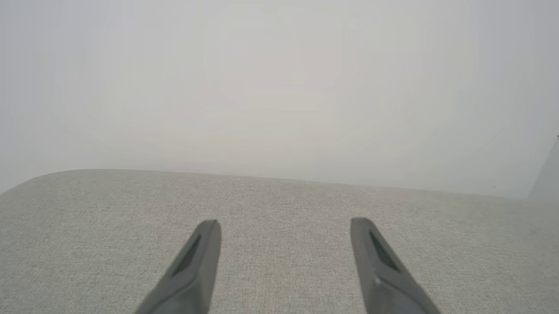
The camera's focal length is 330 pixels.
As seen in the photo, which lies farther from the camera: the spot at pixel (376, 104) or the spot at pixel (535, 239)?

the spot at pixel (376, 104)

Compare the spot at pixel (351, 187) with the spot at pixel (191, 119): which one is closer to the camera?

the spot at pixel (351, 187)

How much distance separates the camera from the spot at pixel (226, 195) in millimeters?

454 mm

the depth at the spot at pixel (62, 77) in millimeters?

595 mm

